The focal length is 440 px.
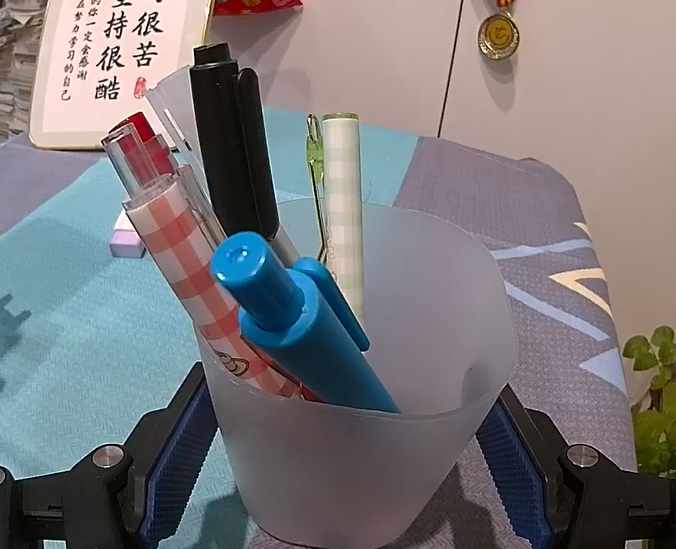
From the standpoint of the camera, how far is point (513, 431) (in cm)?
8.5

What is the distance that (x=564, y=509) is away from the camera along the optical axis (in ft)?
0.206

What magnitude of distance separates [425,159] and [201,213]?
343 mm

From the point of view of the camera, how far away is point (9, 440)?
0.138m

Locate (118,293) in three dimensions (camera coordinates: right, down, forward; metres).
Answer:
(-0.119, 0.011, 0.217)

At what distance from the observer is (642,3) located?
0.375 metres

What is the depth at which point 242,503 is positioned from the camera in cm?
14.0

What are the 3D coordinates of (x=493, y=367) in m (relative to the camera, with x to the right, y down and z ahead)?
(0.038, 0.023, 0.102)

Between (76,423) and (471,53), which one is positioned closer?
(76,423)

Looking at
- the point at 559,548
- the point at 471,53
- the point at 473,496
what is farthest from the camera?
the point at 471,53

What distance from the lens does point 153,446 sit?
3.09 inches

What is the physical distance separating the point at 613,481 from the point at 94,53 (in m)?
0.460

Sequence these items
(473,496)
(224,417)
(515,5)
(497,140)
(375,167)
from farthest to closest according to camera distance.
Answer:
(497,140)
(515,5)
(375,167)
(473,496)
(224,417)

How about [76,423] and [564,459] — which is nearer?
[564,459]

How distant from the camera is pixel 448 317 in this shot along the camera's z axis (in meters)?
0.122

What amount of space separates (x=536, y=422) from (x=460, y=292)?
4.3 centimetres

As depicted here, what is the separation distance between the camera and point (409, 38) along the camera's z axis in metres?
0.531

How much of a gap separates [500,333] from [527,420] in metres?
0.024

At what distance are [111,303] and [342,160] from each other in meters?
0.165

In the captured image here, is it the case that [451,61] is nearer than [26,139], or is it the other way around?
[26,139]

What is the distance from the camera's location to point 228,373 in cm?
8.0

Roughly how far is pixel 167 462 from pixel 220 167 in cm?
5.9

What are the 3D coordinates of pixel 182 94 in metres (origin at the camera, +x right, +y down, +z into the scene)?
(-0.032, -0.036, 0.080)
